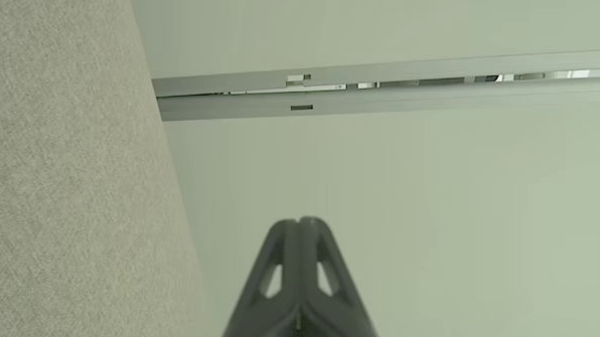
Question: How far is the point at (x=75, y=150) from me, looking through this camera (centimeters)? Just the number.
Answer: 27.5

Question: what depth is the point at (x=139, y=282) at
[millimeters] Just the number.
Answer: 352

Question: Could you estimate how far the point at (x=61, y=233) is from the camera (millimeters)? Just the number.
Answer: 256

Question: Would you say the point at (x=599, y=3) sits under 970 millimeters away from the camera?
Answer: yep

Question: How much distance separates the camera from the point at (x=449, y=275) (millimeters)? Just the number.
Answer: 926

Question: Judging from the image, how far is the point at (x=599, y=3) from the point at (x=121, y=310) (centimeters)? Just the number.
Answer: 70.8

